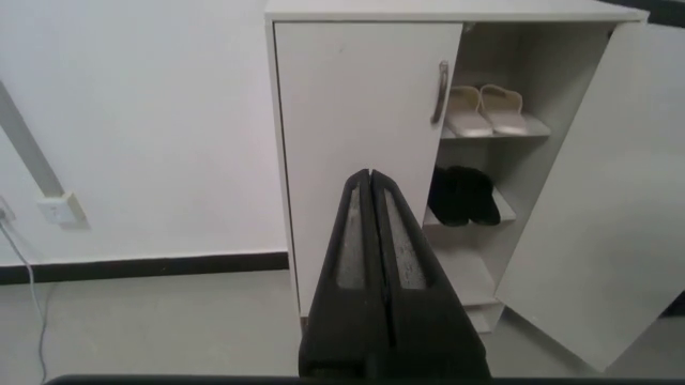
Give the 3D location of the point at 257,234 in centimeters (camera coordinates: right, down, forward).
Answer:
(-20.7, 9.8, 87.8)

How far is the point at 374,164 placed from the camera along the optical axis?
1.627ft

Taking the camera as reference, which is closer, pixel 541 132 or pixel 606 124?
pixel 606 124

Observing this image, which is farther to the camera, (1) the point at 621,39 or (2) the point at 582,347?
(2) the point at 582,347

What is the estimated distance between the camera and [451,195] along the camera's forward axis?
2.343ft

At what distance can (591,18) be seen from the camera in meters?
0.411

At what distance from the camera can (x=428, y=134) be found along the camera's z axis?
1.573 feet

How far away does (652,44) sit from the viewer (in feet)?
1.377

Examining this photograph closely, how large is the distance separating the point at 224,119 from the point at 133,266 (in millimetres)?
481

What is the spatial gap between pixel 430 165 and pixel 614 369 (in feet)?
2.337

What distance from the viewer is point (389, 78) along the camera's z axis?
42.7 centimetres

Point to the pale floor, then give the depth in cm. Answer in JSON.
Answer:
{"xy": [161, 320], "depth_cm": 83.6}

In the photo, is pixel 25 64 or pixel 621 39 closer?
pixel 621 39

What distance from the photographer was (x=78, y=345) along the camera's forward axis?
0.792 m

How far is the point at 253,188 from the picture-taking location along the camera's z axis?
795 mm

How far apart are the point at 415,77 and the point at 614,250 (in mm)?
418

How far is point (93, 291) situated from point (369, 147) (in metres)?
0.837

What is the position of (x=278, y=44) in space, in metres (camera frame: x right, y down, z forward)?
(-0.068, -0.166, 0.387)
